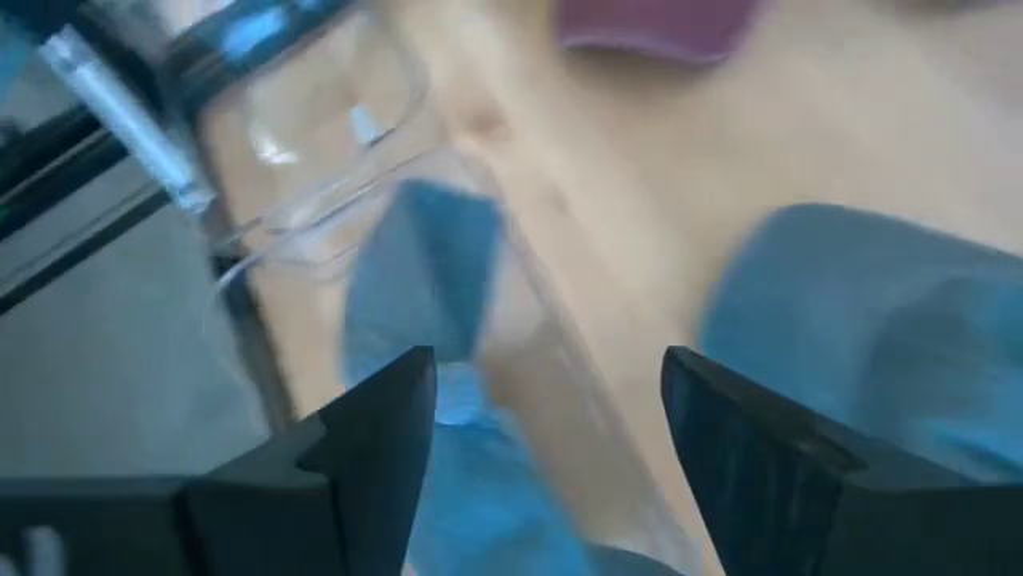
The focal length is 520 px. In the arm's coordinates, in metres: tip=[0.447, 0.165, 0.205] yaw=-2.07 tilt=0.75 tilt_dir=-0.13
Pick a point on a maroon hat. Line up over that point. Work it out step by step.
Maroon hat: pixel (691, 31)
Where the gripper would land: (647, 437)
Offset right in the image: about 0.050 m
Offset up in the image: about 0.251 m
Image right, in the arm's axes = (cos(yaw), sin(yaw)) = (cos(-2.07), sin(-2.07)) = (-0.479, -0.878)
Image up, in the arm's axes = (-sin(yaw), cos(yaw)) = (0.878, -0.479)
Move = offset right * image right + offset up * image up = 0.050 * (-0.479, -0.878) + 0.251 * (0.878, -0.479) = (0.196, -0.164) m
Goal = tip + move = (0.447, 0.165) + (0.196, -0.164) = (0.643, 0.001) m
Distance to move = sqrt(0.196^2 + (-0.164)^2) = 0.256 m
Lined up already (within 0.02 m)? 0.256 >= 0.02, so no
